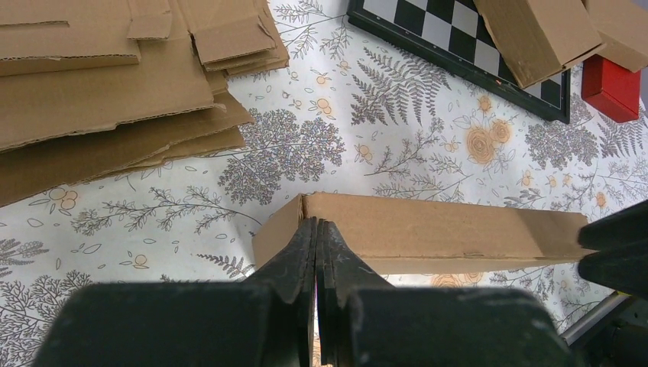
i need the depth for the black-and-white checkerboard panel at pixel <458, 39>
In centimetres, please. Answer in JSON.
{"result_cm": 36.9}
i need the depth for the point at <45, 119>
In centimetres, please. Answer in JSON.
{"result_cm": 20.8}
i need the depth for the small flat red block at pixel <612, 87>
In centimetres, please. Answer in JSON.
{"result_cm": 45.6}
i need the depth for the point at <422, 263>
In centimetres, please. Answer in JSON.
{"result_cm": 17.9}
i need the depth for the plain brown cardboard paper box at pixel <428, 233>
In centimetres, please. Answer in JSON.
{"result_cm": 16.9}
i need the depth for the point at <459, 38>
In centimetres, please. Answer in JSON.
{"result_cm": 37.0}
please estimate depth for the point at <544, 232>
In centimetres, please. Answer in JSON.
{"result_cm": 19.9}
